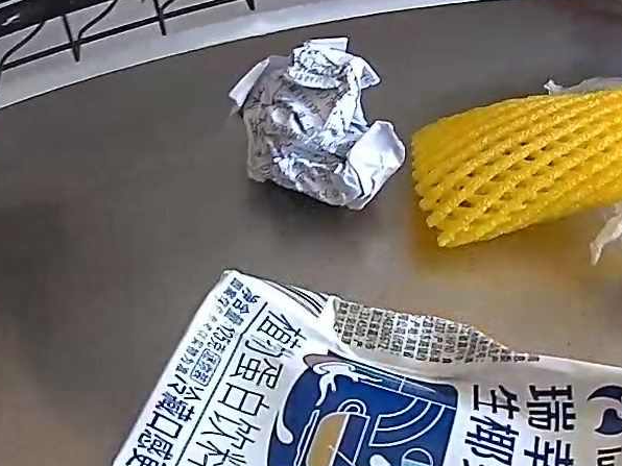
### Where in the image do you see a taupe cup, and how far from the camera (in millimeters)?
Not visible.

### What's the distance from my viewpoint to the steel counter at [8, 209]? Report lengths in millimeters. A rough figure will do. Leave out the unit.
230

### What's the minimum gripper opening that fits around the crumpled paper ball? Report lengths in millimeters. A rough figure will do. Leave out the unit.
45

